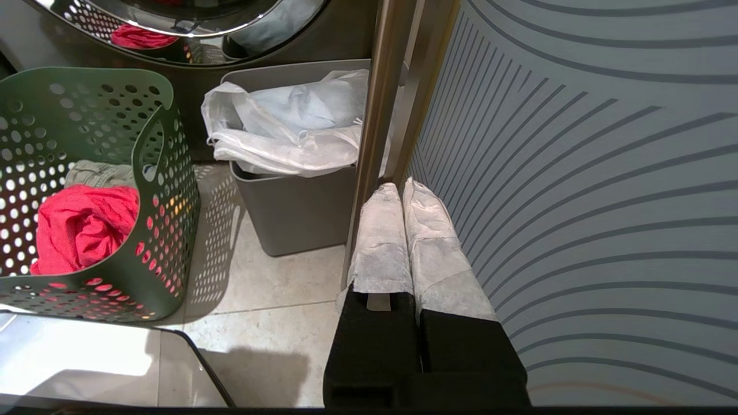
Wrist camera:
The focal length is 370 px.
I'm wondering how far the tiled floor seen at <277, 288> is from the metal door post seen at <383, 116>. In cm, please.
~54.7 cm
Please report the distance between the lens and the tiled floor seen at <277, 288>. In cm, please.
~76.0 cm
So how far away from us is the metal door post seen at <383, 116> in this picture (cm)?
~31.3 cm
Find which of the spot at <599, 123> and the spot at <68, 121> lies farther from the camera.
the spot at <68, 121>
From the camera, how far is the spot at <59, 89> (cm)?
~63.8 cm
At what distance from the camera does the spot at <54, 265> appear (cm)?
~60.6 cm
Range to the spot at <175, 40> (cm)?
~64.2 cm
